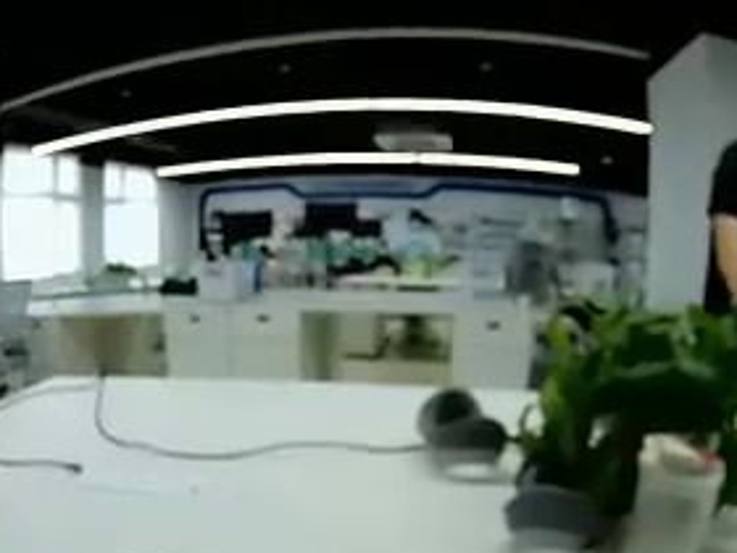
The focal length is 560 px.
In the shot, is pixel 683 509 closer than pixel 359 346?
Yes

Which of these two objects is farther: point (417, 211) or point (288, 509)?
point (417, 211)

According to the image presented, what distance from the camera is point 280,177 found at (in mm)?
5484

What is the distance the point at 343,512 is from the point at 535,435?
243 millimetres

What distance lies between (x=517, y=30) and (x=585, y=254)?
79.38 inches

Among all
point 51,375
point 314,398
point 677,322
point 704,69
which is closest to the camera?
point 677,322

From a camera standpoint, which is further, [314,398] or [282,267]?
[282,267]

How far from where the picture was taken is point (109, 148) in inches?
204.60

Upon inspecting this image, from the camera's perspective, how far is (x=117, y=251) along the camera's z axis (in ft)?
16.74

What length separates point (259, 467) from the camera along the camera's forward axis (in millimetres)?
732

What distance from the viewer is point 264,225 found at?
5279 mm

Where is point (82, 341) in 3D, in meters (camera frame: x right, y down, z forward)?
(-1.766, 0.314, 3.133)

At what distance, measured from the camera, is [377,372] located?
11.110 ft

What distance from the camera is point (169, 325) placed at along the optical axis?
291.2cm

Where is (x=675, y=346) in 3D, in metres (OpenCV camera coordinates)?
(0.318, 0.056, 0.516)

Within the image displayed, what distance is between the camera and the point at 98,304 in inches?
127.77

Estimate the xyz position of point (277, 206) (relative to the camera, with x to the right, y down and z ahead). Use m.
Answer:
(-0.870, -0.701, 5.387)

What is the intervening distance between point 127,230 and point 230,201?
106.6 cm

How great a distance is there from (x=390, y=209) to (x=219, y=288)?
251.0 centimetres

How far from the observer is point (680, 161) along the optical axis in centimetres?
286.6

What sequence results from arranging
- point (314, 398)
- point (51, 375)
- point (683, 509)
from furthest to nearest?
point (51, 375)
point (314, 398)
point (683, 509)

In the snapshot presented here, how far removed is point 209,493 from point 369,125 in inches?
200.07

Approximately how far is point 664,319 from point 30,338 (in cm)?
323.6
